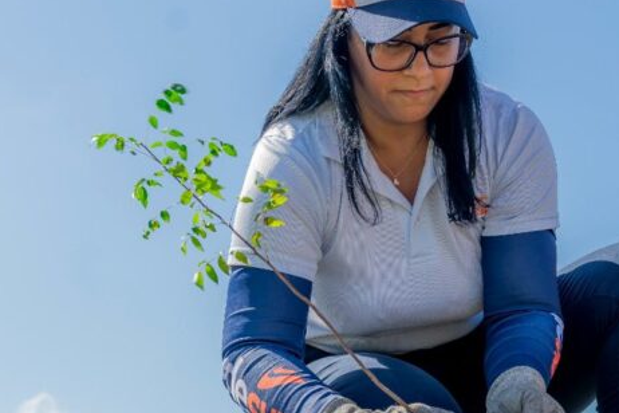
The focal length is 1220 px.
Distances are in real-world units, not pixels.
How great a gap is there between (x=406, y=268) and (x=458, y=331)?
0.93 feet

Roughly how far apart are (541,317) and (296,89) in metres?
0.98

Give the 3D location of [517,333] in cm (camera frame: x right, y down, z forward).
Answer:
(55, 34, 319)

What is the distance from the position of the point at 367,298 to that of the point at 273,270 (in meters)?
0.43

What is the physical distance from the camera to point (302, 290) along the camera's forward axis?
3.34m

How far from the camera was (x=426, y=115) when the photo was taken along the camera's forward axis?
11.4 ft

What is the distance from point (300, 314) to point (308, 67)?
2.38 ft

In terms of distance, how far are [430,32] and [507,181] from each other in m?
0.56

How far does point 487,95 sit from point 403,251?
58 centimetres

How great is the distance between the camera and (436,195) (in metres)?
3.49

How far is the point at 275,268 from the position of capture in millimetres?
3102

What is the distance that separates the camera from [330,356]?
349 cm

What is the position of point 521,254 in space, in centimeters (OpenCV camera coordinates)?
(60, 13, 341)

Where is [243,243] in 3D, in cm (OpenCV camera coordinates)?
(-17, 10, 329)

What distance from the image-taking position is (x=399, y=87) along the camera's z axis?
323 cm

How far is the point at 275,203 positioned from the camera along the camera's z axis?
3083 millimetres

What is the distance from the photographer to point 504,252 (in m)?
3.44

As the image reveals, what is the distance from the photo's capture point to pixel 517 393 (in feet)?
9.75
